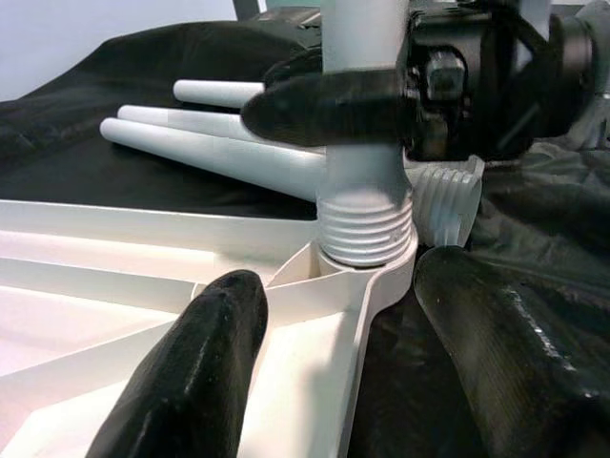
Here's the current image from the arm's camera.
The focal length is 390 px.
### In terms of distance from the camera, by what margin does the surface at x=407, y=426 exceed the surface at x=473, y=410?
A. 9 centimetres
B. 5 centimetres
A

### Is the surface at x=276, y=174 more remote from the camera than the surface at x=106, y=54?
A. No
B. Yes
A

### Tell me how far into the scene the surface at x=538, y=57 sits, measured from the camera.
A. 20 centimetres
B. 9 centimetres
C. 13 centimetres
C

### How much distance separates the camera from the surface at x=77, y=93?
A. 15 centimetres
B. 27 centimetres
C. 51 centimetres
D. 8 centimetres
C

